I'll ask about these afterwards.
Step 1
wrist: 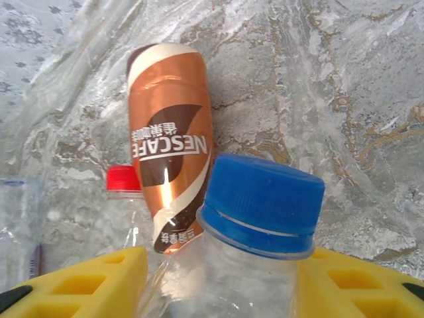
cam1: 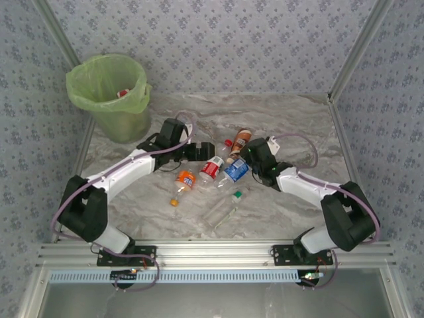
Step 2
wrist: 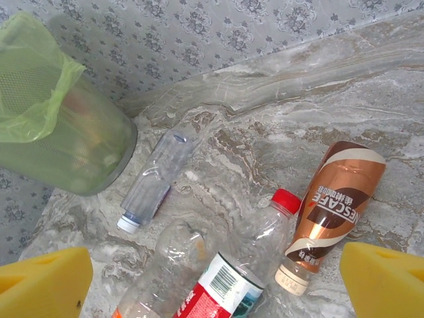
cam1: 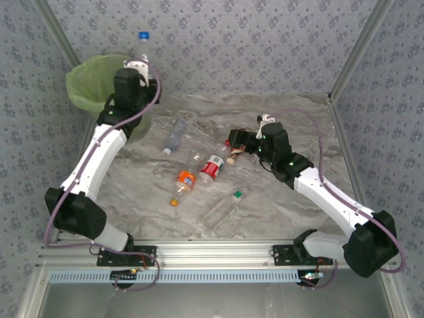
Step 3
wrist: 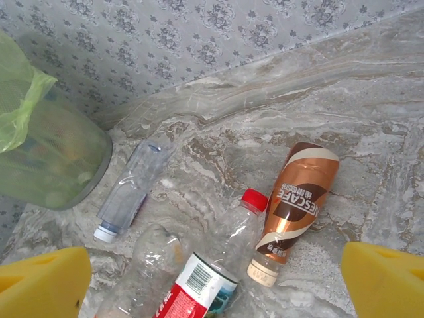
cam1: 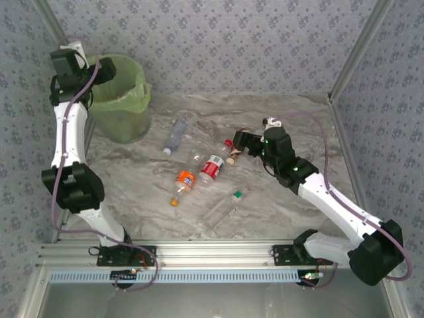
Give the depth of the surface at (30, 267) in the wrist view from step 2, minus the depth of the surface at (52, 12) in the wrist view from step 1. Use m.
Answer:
-0.310 meters
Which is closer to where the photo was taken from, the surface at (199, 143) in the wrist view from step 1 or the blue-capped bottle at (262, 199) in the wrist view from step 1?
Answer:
the blue-capped bottle at (262, 199) in the wrist view from step 1
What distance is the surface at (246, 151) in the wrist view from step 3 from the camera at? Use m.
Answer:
0.410 meters
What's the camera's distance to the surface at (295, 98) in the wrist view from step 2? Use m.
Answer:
0.410 meters
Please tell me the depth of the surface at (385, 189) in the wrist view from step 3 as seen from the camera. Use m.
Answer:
0.291 meters
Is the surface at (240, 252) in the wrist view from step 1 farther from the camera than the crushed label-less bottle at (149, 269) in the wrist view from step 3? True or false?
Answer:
false
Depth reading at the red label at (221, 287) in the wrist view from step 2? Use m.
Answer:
0.260 meters
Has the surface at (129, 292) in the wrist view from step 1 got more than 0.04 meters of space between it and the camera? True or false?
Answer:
true
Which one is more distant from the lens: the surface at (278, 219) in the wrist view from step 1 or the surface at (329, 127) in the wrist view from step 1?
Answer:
the surface at (329, 127) in the wrist view from step 1
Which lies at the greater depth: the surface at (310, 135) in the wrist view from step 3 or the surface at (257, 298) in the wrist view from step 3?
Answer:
the surface at (310, 135) in the wrist view from step 3
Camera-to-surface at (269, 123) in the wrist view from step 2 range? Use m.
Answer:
0.412 meters
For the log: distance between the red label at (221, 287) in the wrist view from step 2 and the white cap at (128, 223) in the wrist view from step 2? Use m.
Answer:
0.205 meters
